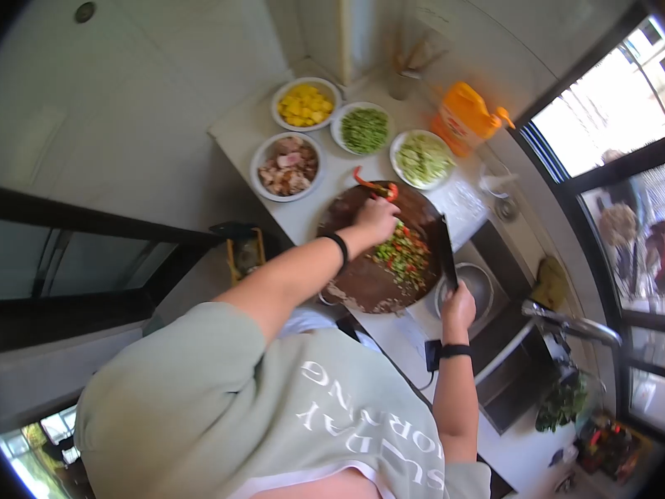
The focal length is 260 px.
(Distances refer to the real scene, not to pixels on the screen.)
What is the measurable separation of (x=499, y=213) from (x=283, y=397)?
717 millimetres

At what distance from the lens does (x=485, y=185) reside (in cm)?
58.6

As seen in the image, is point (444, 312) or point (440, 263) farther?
point (440, 263)

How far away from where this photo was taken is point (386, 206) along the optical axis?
1.851 feet

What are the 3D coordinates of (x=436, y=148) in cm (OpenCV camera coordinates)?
(27.9, -27.2, 61.3)

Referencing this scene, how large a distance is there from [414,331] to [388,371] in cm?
32.7

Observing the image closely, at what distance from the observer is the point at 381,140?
0.646 m

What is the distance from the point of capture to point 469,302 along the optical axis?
0.469 metres

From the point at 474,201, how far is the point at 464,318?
0.363 meters

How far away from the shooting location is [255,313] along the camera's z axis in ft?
0.974

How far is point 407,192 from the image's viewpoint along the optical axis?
0.619 meters

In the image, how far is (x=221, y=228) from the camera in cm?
95.9

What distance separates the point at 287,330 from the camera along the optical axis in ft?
1.674

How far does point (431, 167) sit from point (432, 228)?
0.531 feet

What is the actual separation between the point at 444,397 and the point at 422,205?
0.451 m

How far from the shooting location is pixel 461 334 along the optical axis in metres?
0.439

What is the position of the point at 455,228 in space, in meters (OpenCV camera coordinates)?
(0.326, -0.053, 0.623)

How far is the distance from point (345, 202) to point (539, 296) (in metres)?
0.631

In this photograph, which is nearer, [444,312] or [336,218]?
[444,312]

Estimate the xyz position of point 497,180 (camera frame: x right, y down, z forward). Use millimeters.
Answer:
(470, -195, 601)
